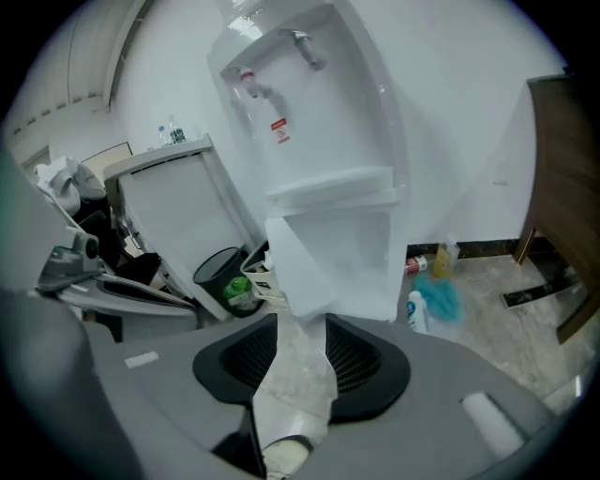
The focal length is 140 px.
Q: i need the depth for the spot at pixel (x=329, y=228)
Round it. Use a full sentence.
A: The photo places the spot at pixel (x=329, y=228) at a depth of 0.28 meters.
Q: How far is the spot at pixel (x=411, y=236) away from the spot at pixel (x=383, y=295)? Round it. Use a full sentence.
A: The spot at pixel (x=383, y=295) lies at a distance from the spot at pixel (x=411, y=236) of about 0.28 meters.
Q: the depth at the spot at pixel (x=411, y=236)? Round it. Use a full sentence.
A: The z-distance from the camera to the spot at pixel (x=411, y=236) is 0.47 meters.
Q: Tell me the distance between the camera and the spot at pixel (x=383, y=295). Round it. Use a full sentence.
A: In this image, the depth of the spot at pixel (x=383, y=295) is roughly 0.36 meters.
